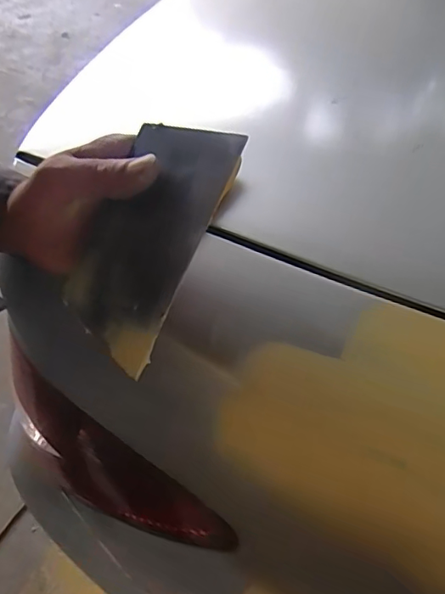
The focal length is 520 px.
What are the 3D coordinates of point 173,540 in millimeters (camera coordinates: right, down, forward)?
(-38, 193, 404)

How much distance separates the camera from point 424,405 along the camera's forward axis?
0.277 m

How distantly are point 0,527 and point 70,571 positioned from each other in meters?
0.218

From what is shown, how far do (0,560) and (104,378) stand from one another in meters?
1.107

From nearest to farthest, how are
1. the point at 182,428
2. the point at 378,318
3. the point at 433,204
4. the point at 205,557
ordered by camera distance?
the point at 378,318 → the point at 182,428 → the point at 205,557 → the point at 433,204

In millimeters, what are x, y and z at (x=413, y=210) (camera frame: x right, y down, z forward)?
(767, -350, 2195)

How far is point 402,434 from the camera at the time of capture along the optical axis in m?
0.274

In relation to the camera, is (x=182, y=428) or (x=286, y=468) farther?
(x=182, y=428)

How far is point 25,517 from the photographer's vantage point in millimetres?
1295

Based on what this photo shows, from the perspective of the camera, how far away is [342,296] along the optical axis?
1.063 feet

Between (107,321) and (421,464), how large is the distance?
0.175 metres

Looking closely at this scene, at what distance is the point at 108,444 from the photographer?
385 mm

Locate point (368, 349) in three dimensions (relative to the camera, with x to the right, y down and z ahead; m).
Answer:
(0.082, 0.030, 0.300)

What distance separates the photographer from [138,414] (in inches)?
14.52

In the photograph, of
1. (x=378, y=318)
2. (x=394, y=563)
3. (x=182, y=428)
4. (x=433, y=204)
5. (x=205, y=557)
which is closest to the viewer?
(x=394, y=563)

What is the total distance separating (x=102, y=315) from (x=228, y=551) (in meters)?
0.199

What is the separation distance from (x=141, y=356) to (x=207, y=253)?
0.407ft

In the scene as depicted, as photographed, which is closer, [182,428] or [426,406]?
[426,406]

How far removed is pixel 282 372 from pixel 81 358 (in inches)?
6.43

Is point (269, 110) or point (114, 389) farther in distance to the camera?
point (269, 110)

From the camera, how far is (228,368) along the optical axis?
12.49 inches

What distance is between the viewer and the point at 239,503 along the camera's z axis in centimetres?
32.6

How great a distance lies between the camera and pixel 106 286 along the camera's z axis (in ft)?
0.912
